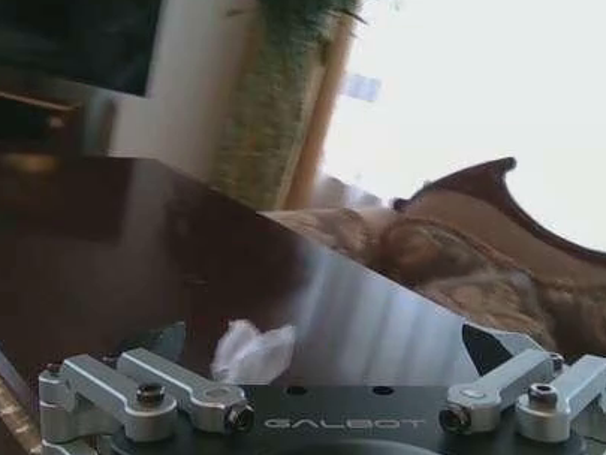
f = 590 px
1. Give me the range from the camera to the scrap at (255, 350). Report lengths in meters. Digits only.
0.40
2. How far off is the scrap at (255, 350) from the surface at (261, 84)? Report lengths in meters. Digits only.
1.97
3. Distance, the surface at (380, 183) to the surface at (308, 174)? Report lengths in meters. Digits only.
0.39
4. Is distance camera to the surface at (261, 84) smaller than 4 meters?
Yes.
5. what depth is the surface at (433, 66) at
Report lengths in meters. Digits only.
2.59
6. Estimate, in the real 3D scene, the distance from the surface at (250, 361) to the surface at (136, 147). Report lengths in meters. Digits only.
2.63
